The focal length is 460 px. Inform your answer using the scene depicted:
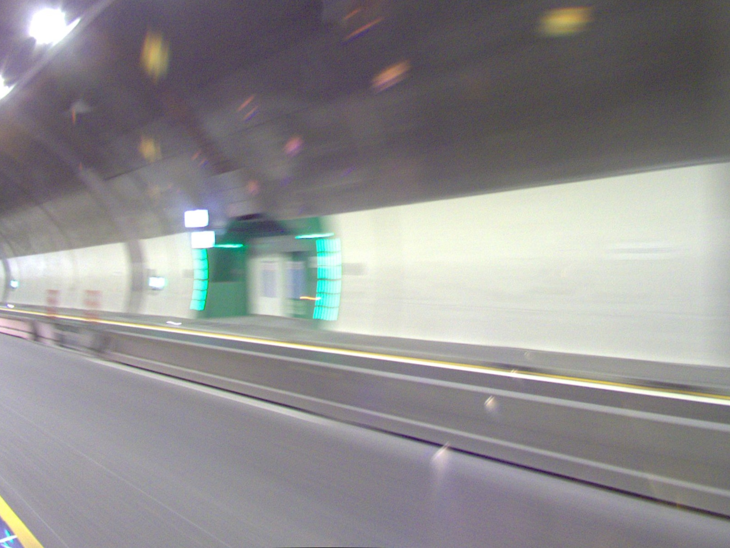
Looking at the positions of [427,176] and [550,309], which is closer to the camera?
[550,309]

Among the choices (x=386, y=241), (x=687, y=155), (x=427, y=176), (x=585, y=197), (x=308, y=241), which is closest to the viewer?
(x=687, y=155)

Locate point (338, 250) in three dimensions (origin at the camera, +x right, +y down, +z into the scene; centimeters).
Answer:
(-69, -60, 1187)

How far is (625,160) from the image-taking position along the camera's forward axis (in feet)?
25.5

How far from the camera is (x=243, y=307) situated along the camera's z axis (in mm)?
15546

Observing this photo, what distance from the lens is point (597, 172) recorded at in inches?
317

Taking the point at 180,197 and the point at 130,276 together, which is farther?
the point at 130,276

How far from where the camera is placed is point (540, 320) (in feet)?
28.7

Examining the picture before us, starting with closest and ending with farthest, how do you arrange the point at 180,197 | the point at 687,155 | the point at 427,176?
the point at 687,155 → the point at 427,176 → the point at 180,197

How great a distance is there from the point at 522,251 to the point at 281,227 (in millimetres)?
7848

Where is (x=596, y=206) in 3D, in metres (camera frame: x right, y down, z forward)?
(4.00, -1.14, 8.23)

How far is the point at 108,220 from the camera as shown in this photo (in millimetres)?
18883

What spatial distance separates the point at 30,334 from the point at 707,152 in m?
14.6

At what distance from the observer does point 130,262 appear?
19111 mm

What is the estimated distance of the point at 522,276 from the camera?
905 centimetres

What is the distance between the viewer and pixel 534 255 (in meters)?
8.92

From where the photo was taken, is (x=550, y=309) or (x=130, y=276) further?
(x=130, y=276)

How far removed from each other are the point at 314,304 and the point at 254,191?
366 centimetres

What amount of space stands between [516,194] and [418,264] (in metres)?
2.58

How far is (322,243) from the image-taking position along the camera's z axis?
1215 cm

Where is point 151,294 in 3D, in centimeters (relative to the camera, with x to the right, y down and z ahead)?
(-867, 81, 1793)

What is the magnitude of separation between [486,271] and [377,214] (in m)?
2.91

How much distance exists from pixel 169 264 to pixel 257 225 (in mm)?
4635
